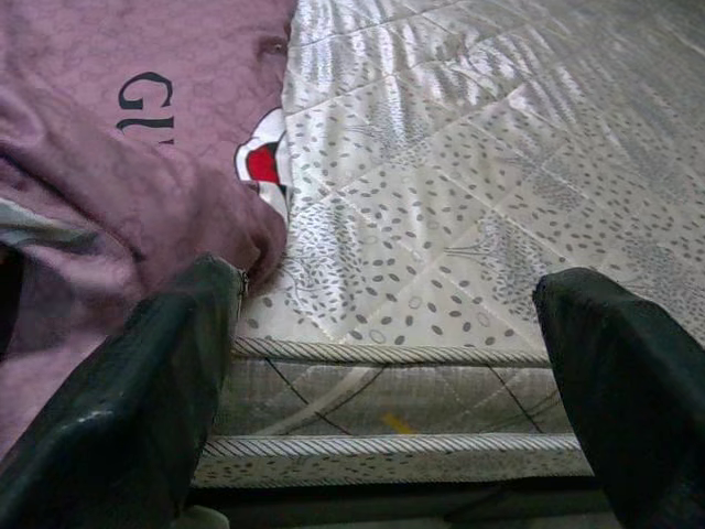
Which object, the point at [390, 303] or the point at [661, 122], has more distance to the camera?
the point at [661, 122]
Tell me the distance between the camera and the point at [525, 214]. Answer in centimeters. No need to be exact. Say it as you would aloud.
forty centimetres
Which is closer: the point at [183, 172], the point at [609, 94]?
the point at [183, 172]
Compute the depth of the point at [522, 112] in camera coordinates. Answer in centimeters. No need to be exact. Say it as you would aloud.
fifty-two centimetres
